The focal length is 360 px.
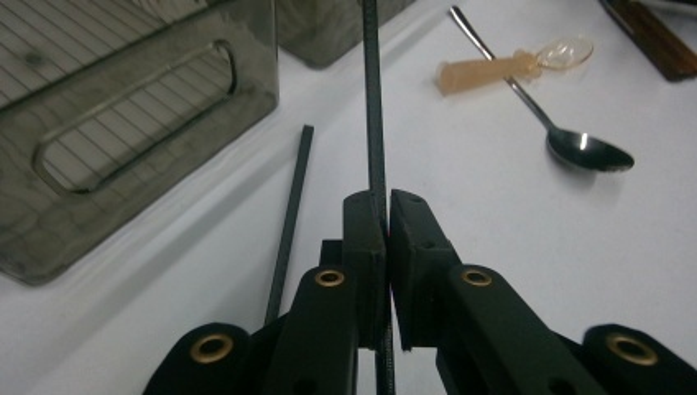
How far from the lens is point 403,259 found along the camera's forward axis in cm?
8.4

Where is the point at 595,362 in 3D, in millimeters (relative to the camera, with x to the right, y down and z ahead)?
(39, 26, 55)

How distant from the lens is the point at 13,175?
0.361 feet

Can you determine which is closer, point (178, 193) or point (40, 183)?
point (40, 183)

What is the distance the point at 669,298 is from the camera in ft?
0.60

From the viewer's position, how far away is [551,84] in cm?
26.1

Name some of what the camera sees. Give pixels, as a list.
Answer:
- black chopstick (373, 116)

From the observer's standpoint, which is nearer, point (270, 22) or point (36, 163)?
point (36, 163)

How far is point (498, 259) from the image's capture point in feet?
0.60

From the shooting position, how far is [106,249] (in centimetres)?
15.9

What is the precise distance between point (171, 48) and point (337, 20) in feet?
0.38

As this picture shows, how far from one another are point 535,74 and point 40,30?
1.085 ft

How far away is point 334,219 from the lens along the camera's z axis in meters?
0.18

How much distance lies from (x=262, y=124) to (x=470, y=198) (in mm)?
127

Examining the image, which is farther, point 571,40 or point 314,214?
point 571,40

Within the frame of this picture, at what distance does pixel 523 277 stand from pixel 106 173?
0.21m

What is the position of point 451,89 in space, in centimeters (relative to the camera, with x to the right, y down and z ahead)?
(6.8, -7.2, 23.7)

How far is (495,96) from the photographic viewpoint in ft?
0.81
